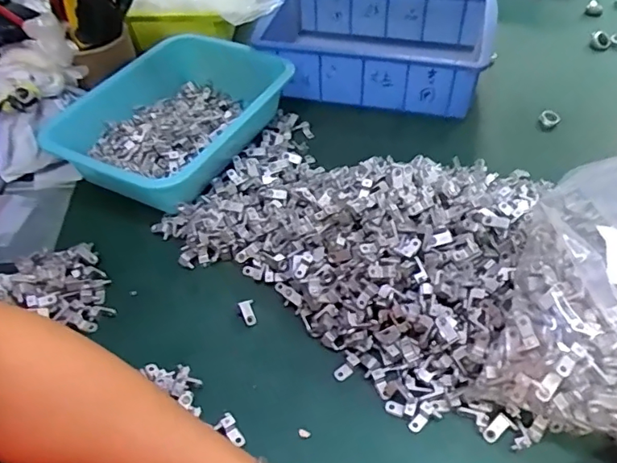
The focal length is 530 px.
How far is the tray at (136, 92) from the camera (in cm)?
65.7
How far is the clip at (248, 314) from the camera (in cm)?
48.5
